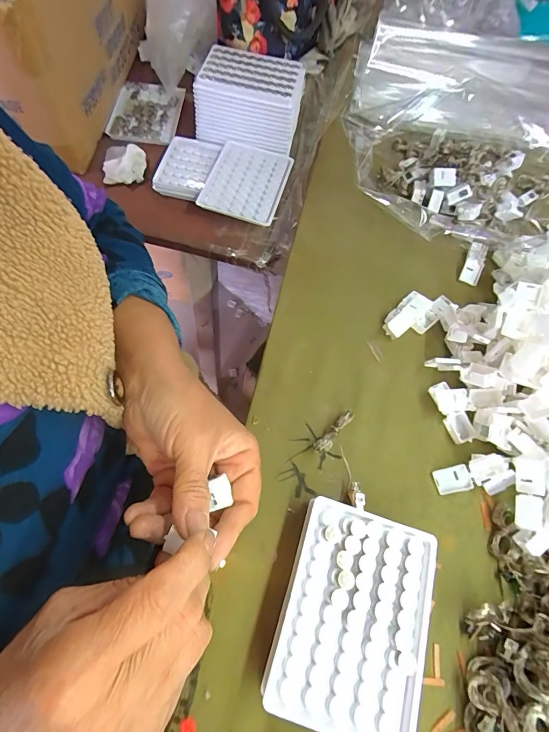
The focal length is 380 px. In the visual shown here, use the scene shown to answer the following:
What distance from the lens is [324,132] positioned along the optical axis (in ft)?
1.730

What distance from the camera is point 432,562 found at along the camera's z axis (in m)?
0.274

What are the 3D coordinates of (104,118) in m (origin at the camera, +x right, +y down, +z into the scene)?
(-0.229, -0.334, 0.518)

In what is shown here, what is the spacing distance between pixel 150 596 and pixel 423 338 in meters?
0.334

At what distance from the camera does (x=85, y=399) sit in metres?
0.232

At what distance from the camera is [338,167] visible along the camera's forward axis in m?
0.475

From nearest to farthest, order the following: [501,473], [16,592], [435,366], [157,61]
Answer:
[16,592] < [501,473] < [435,366] < [157,61]

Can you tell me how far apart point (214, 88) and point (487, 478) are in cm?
53.1

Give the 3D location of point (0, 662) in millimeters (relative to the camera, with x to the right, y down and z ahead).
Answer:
(-120, 130, 168)

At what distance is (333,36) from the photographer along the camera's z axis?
2.034 feet

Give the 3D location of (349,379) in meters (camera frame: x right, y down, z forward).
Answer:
(0.071, 0.013, 0.363)

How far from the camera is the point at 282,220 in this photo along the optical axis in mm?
492

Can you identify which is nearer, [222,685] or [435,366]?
[222,685]

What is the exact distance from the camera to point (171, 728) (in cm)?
24.4

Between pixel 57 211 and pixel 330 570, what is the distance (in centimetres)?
29.3

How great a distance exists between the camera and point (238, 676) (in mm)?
257

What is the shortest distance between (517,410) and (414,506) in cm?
12.1

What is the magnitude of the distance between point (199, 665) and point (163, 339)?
22.4cm

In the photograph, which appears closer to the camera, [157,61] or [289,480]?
[289,480]

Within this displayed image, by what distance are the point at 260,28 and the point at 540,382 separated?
0.585m

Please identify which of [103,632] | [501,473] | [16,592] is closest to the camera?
[103,632]

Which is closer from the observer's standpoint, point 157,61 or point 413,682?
point 413,682

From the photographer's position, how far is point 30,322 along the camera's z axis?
0.225 m
